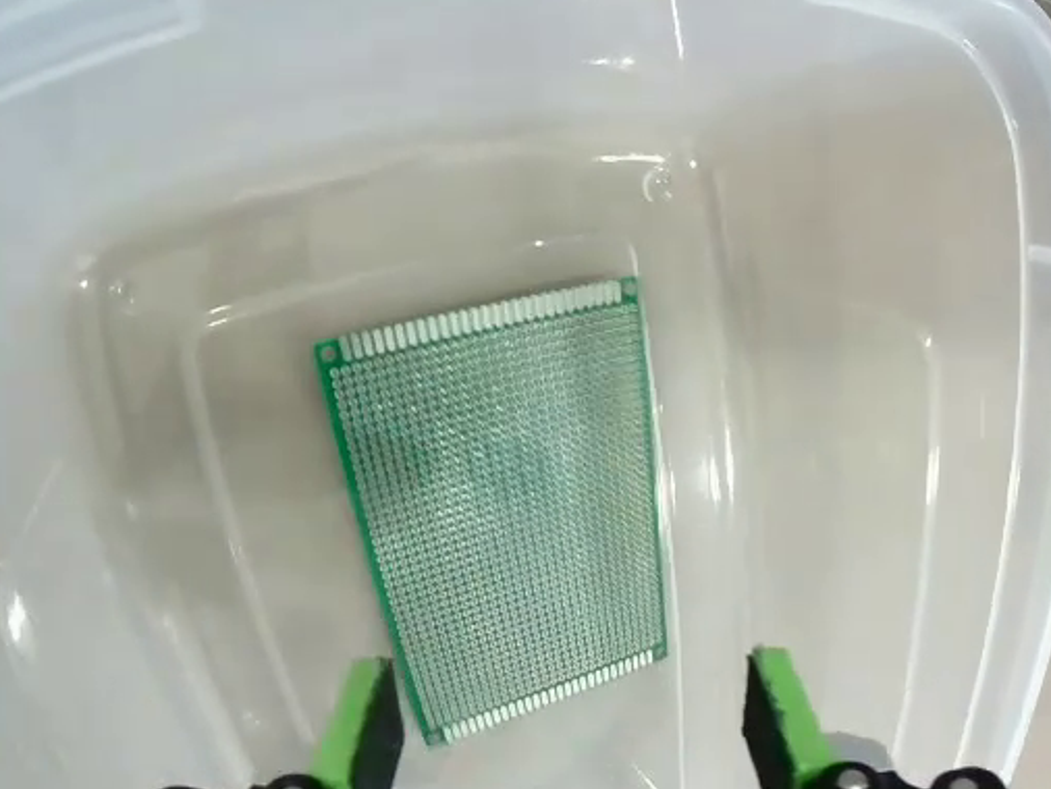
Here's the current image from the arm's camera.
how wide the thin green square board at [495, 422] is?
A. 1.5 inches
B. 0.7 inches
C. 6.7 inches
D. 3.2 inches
D. 3.2 inches
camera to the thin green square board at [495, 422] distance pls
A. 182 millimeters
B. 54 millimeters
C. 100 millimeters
A. 182 millimeters
